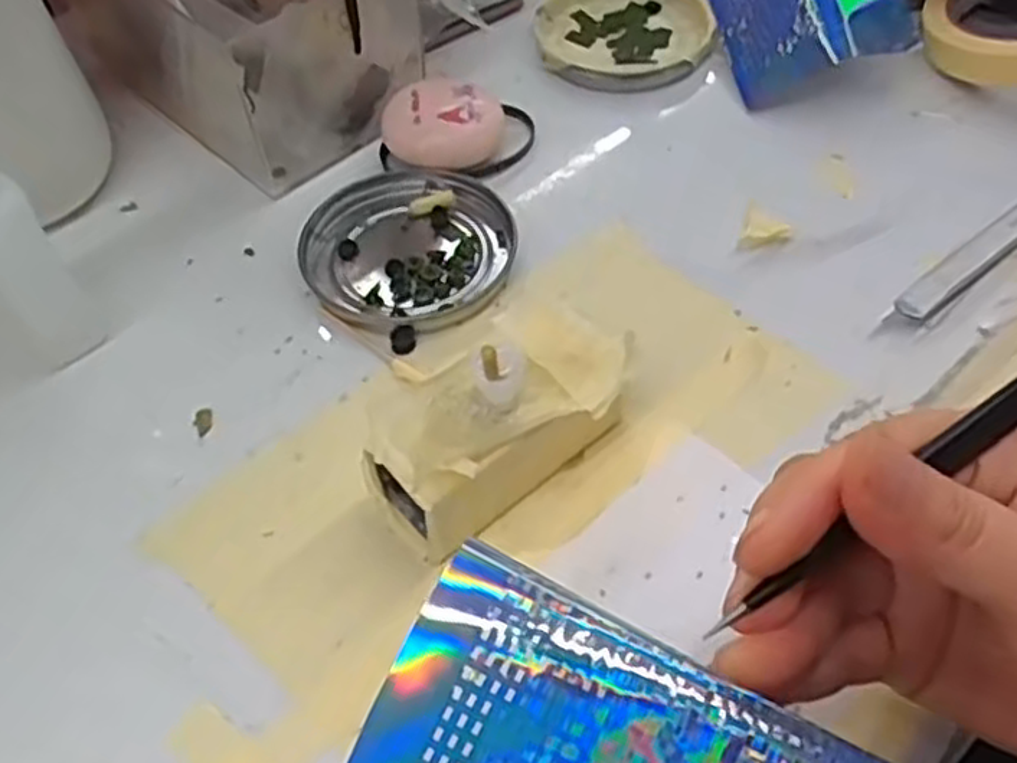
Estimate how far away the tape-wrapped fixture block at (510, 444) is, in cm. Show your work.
Opposite edges: (390, 521), (623, 336)
Physical size ~ 9.0 cm
Apparent size = sqrt((623 - 390)**2 + (521 - 336)**2) = 298 px
Focal length ~ 940 px
Distance from the camera = focal length * physical size / apparent size = 940 * 9.0 / 298 = 28.4 cm
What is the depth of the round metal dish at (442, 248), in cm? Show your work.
Opposite edges: (297, 251), (517, 251)
Physical size ~ 8.3 cm
Apparent size = 517 - 297 = 220 px
Distance from the camera = focal length * physical size / apparent size = 940 * 8.3 / 220 = 35.5 cm
